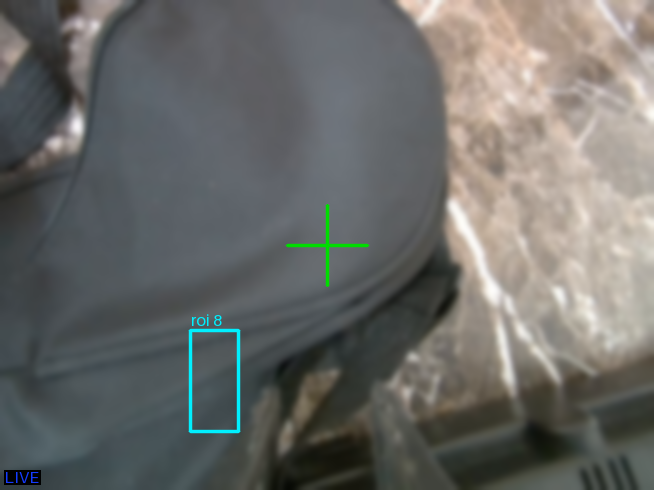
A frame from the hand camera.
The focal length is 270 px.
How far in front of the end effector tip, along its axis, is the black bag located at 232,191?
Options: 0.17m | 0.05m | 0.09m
0.05m
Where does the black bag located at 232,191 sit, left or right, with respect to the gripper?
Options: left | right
left
